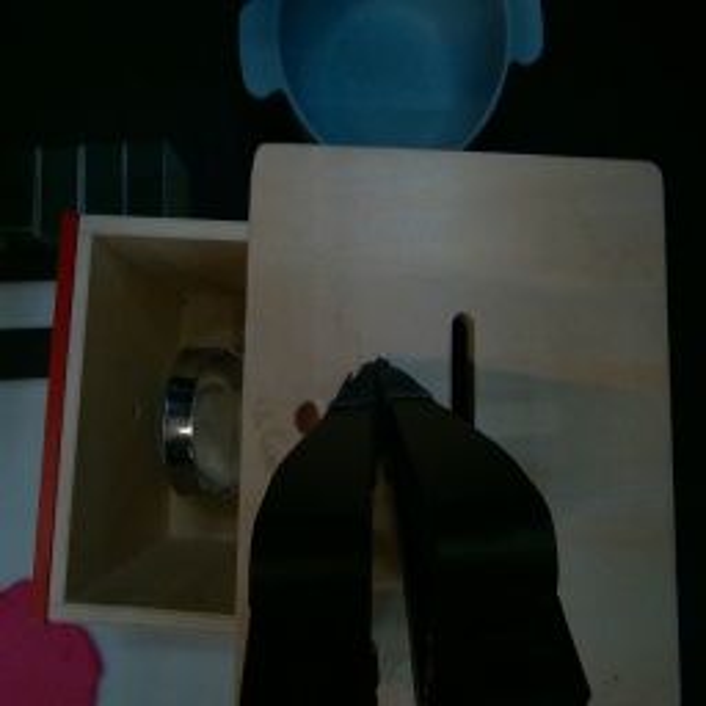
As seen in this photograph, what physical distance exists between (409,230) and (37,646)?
0.264 meters

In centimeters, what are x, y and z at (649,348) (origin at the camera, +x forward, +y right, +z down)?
(12.8, 8.9, -0.1)

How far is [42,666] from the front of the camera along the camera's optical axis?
236 millimetres

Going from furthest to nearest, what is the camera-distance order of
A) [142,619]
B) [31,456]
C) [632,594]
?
[31,456]
[142,619]
[632,594]

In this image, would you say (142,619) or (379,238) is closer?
(379,238)

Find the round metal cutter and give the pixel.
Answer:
(199,409)

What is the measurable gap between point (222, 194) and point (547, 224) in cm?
18.3

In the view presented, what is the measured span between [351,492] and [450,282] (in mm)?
66

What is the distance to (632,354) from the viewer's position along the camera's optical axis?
0.128 metres

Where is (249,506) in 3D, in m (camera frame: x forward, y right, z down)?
(0.124, -0.030, 0.033)

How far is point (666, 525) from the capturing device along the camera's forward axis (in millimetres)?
126

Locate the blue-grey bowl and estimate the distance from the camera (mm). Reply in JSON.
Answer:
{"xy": [384, 62], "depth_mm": 256}

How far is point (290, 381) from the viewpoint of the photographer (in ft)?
0.415

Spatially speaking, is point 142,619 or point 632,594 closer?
point 632,594

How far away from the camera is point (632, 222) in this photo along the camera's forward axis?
0.130m

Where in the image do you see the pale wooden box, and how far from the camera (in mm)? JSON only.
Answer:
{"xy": [525, 359], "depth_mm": 128}

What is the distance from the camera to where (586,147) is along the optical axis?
0.256 m

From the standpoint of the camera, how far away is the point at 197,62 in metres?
0.248

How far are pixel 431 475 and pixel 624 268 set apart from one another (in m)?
0.088

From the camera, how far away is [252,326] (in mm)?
127
